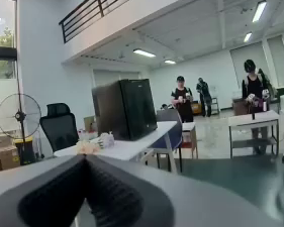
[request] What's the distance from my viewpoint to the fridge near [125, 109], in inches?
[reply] Close to 46.3 inches.
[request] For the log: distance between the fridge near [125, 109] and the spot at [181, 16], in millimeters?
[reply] Around 3027 millimeters.
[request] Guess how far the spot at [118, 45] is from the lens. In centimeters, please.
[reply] Somewhere near 404.3 centimeters.
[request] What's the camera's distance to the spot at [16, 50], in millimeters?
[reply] 2613 millimeters or so.
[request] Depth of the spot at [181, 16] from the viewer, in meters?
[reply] The depth is 3.094 meters.
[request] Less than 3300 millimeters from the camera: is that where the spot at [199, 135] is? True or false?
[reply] false
